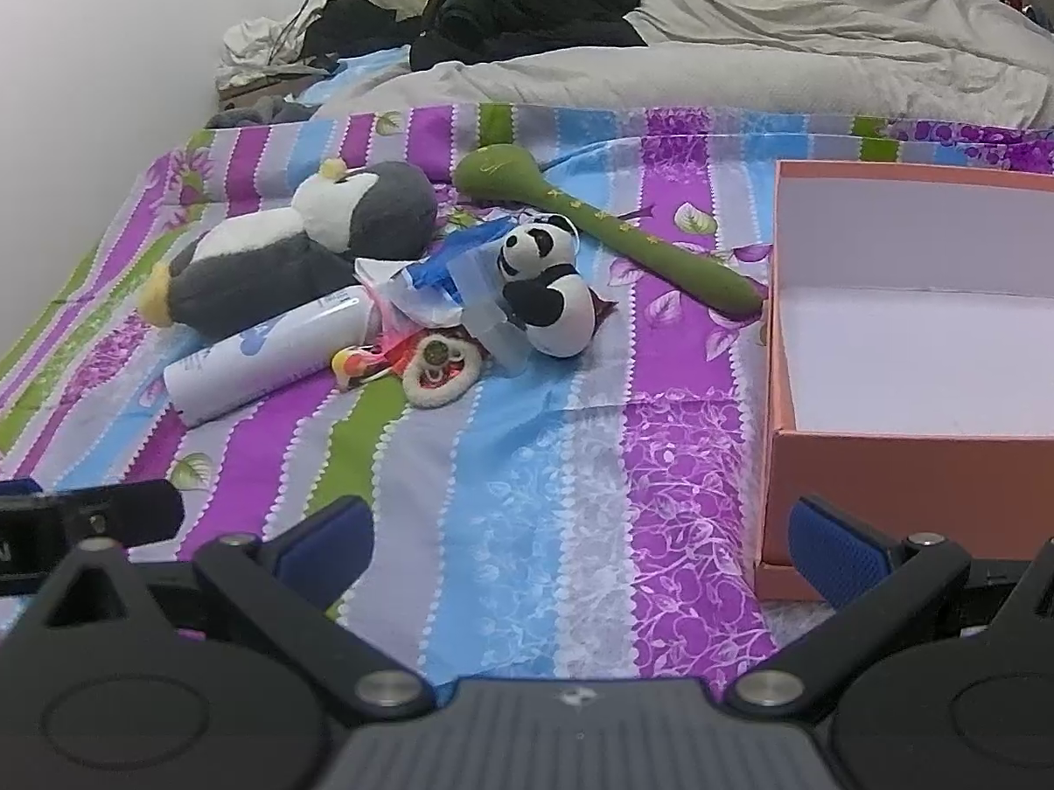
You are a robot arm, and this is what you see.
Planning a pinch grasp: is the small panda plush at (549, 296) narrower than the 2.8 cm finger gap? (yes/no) No
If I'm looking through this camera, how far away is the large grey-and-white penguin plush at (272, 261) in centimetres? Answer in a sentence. The picture puts the large grey-and-white penguin plush at (272, 261) at a depth of 55.7 cm.
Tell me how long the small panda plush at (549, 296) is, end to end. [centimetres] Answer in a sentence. Lengthwise, the small panda plush at (549, 296) comes in at around 10.4 cm.
